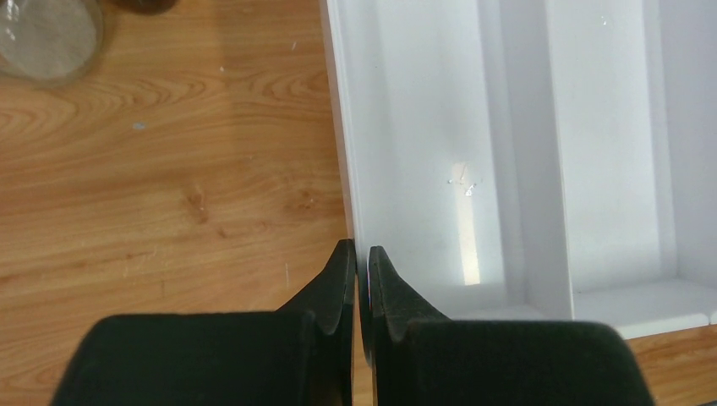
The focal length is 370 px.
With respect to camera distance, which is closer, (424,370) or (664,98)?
(424,370)

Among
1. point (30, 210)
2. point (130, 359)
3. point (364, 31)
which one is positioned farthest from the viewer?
point (30, 210)

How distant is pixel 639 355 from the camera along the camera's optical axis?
37.2cm

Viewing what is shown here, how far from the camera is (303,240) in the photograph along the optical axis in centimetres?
32.0

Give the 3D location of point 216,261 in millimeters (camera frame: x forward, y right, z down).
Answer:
(309, -127, 47)

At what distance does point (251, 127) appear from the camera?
12.29 inches

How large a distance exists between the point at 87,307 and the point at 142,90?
0.183 meters

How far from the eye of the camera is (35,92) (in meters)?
0.287

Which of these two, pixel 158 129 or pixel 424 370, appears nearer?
pixel 424 370

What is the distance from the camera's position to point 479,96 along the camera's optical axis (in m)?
0.173

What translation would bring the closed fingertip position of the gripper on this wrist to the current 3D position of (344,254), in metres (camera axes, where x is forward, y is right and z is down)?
(-0.022, -0.006, -0.002)

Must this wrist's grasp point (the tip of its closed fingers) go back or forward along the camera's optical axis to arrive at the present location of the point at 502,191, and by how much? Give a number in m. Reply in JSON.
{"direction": "forward", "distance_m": 0.025}

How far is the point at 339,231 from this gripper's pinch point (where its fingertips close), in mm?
177

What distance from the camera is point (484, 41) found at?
171 mm

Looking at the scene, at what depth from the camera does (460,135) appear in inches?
6.77

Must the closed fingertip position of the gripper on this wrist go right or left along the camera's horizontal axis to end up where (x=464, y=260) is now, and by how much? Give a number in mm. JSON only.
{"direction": "right", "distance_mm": 48}

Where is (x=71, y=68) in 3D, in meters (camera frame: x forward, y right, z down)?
(0.289, -0.235, -0.111)

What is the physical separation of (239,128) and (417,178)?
201 mm

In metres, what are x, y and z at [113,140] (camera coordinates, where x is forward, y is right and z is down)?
(0.296, -0.206, -0.054)

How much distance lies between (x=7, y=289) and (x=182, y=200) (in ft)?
0.490

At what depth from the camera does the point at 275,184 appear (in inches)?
12.44

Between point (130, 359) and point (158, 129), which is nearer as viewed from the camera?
point (130, 359)

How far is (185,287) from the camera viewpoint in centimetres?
30.6

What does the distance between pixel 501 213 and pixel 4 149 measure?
36.9 cm

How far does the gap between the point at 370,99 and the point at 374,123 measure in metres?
0.011

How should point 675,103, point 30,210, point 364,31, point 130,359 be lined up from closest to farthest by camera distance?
point 130,359, point 364,31, point 675,103, point 30,210

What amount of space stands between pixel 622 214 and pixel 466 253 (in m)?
0.095
